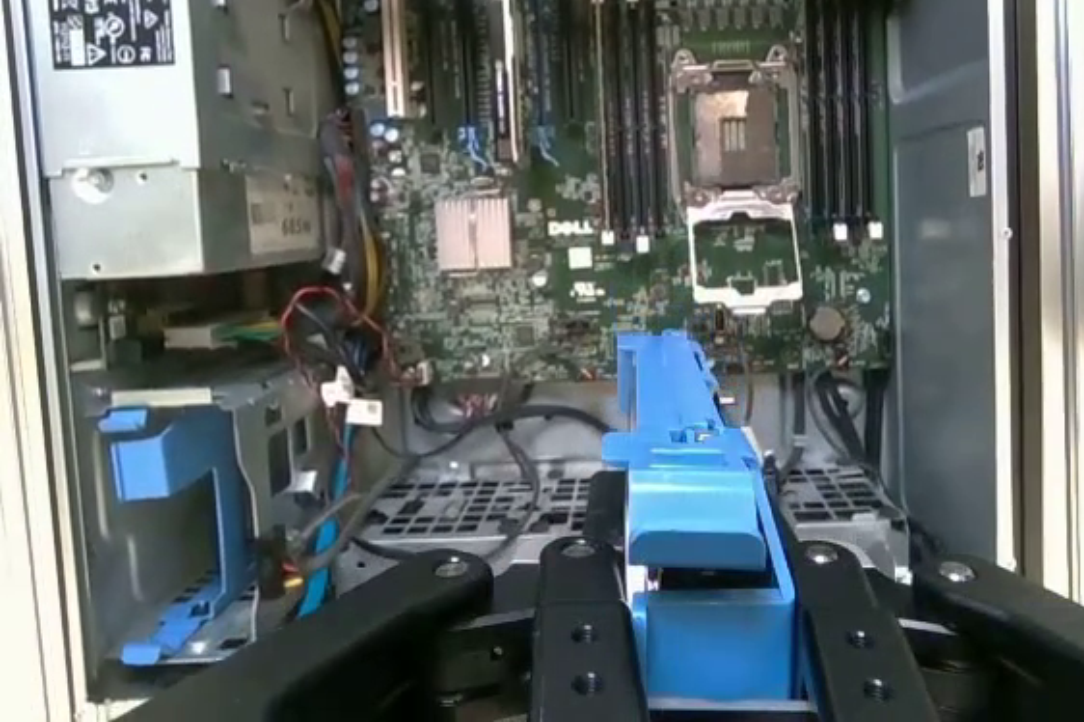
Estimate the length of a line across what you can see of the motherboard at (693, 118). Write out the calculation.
Physical span ≈ 30.6 cm
Edges: (369, 131), (884, 111)
Apparent span = √((884 - 369)² + (131 - 111)²) = 515 px
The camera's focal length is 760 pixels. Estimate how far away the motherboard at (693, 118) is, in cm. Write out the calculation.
Depth = focal length · physical span / apparent span = 760 · 30.6 / 515 = 45.2 cm
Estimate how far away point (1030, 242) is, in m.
0.307
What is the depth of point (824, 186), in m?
0.452
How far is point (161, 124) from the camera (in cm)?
30.9
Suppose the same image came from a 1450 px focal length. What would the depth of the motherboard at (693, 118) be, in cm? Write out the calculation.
Depth = focal length · physical span / apparent span = 1450 · 30.6 / 515 = 86.2 cm
